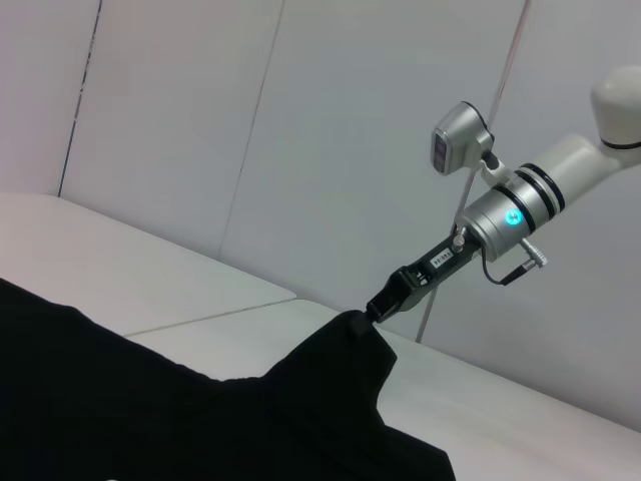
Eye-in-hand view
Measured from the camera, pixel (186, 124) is 104.3 centimeters away.
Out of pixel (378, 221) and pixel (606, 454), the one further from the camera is pixel (378, 221).
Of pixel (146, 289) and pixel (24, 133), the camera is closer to pixel (146, 289).
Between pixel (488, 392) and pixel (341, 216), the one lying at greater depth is pixel (341, 216).
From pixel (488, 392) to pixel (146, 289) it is 44.2 centimeters.
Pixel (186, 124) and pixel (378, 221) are 37.9 centimeters apart.
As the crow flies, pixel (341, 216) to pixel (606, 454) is 47.3 centimeters.
